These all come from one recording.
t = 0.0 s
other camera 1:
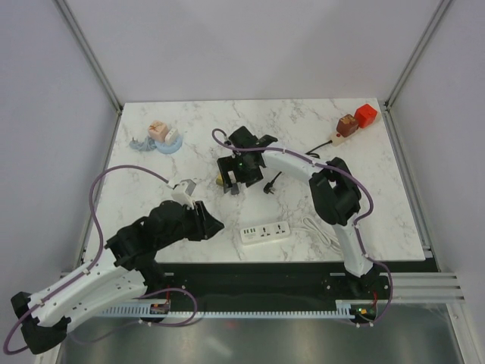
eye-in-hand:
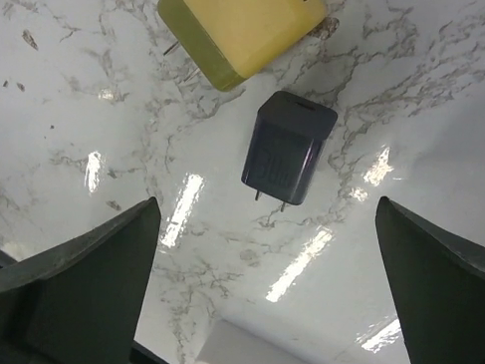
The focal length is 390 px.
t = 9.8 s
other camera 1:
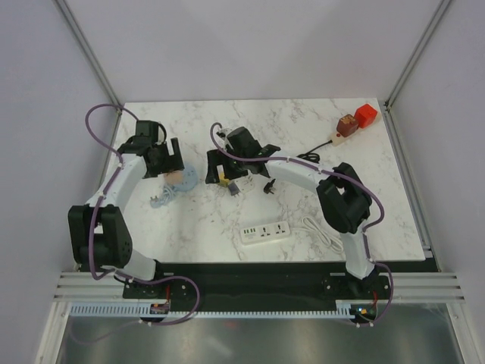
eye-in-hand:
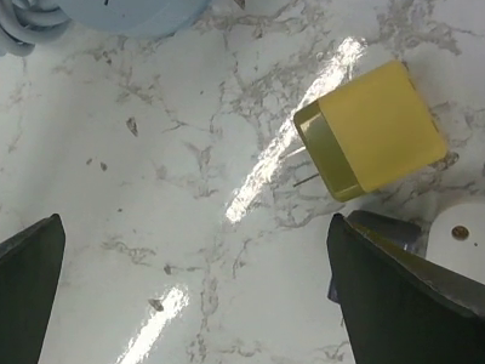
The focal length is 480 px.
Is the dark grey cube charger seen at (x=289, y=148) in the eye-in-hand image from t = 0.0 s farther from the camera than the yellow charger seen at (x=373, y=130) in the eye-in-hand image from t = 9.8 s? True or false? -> false
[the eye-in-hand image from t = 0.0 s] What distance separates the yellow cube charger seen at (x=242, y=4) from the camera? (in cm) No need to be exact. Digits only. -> 13
